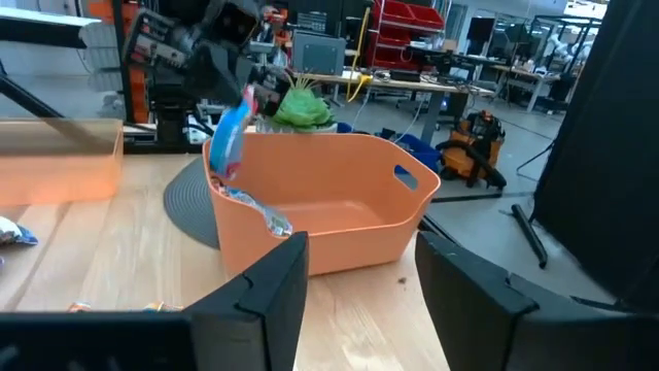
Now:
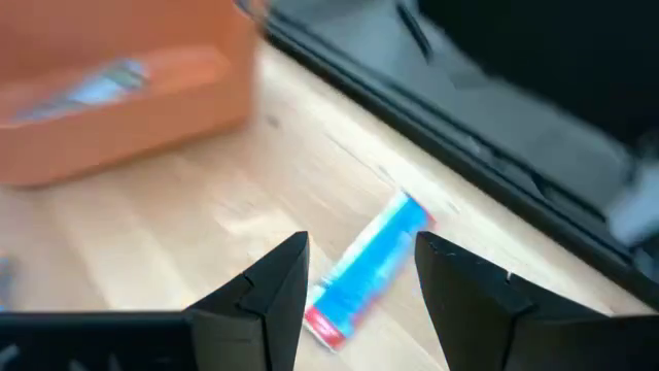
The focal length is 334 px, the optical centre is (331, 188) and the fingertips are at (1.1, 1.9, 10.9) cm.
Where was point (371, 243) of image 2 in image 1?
out of view
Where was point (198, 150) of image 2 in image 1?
[338, 285]
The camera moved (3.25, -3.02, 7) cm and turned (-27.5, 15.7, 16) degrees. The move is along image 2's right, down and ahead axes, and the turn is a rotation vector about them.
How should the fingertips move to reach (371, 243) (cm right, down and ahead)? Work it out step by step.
Match in image 1: out of view, so can't triangulate
Depth by eye ≈ 24.0 cm
Right of the camera = (x - centre x) * depth / focal length = (371 - 331) * 24.0 / 334 = 2.9 cm
Down from the camera = (y - centre y) * depth / focal length = (243 - 188) * 24.0 / 334 = 4.0 cm
From the fingertips = (right, down, depth) - fingertips = (2.9, 4.0, 24.0) - (1.1, 1.9, 10.9) = (1.8, 2.1, 13.1) cm
Is that point where the fingertips would close? no
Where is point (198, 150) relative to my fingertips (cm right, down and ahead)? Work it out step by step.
Match in image 1: (338, 285)
Lens distortion: small
Corrected for the turn = (338, 285) rotated by (27.5, -15.7, -16) degrees = (249, 130)
Shift in x = 249 - 198 = 51 px
Pixels from centre = 249 - 331 = -82 px
Depth = (focal length * move right - pixels from centre * move ahead) / shift = (334 * 3.25 - (-82) * 7) / 51 = (1085.5 - (-574)) / 51 = 1659.5 / 51 = 32.5 cm
Right of the camera ≈ -13.1 cm
Down from the camera ≈ -3.7 cm
From the fingertips = (right, down, depth) - fingertips = (-13.1, -3.7, 32.5) - (1.1, 1.9, 10.9) = (-14.2, -5.6, 21.6) cm
Is that point where the fingertips would close? no
